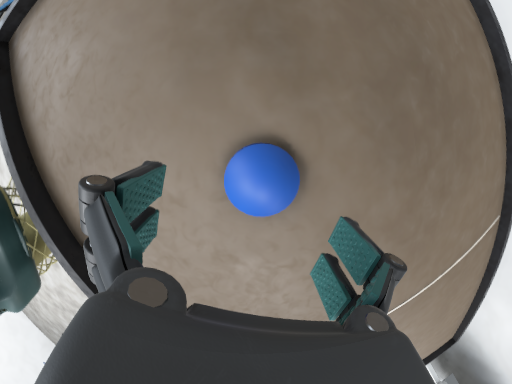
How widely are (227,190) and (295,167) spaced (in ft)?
0.273

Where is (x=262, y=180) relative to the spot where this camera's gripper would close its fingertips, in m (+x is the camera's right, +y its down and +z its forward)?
(0.013, -0.035, 0.090)

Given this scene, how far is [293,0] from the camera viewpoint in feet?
0.584

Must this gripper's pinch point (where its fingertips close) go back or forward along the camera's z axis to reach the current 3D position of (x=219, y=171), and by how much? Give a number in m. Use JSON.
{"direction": "forward", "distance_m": 0.122}

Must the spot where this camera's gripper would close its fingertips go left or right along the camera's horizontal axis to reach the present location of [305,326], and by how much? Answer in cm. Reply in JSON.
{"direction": "right", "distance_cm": 1.8}

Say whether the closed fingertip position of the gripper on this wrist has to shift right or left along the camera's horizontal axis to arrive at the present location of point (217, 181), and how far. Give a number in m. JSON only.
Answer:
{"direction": "left", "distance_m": 0.042}

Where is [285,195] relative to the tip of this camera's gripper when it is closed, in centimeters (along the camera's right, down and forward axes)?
(3.9, -1.9, 10.3)

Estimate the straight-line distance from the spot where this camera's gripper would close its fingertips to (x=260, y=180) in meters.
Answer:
0.097

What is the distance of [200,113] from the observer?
0.739 ft

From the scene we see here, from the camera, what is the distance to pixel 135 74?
0.661ft

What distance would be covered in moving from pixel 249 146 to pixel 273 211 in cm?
8.1

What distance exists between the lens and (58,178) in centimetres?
23.8

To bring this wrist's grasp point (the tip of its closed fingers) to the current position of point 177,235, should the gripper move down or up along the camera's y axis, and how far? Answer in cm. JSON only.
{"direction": "down", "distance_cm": 4.0}

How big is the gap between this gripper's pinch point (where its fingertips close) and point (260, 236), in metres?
0.160

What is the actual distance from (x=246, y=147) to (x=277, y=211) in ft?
0.279

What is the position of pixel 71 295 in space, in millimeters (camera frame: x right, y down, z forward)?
(-2007, 1126, 1393)

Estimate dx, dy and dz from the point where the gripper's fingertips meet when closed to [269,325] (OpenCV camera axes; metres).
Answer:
(0.009, 0.007, -0.088)

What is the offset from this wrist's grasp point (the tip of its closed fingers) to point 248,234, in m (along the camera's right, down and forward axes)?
(-0.004, 0.036, 0.153)

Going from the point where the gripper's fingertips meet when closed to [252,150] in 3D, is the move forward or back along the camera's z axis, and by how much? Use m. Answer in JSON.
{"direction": "forward", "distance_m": 0.096}

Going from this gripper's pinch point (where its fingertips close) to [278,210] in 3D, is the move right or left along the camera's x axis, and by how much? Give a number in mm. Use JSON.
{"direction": "right", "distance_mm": 33}
